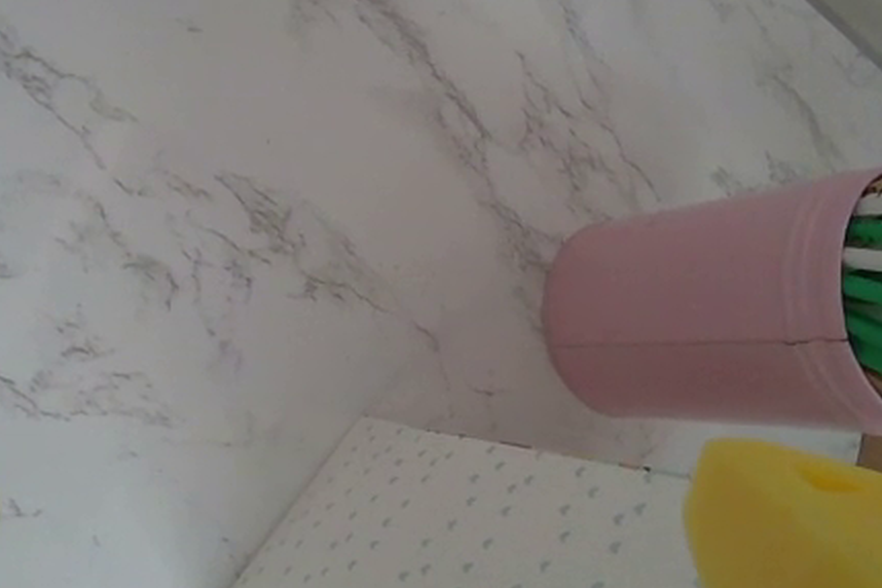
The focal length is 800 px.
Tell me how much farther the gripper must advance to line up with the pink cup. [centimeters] 20.5 centimeters forward.
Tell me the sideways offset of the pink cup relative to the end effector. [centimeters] It's 14.6 centimeters to the right.
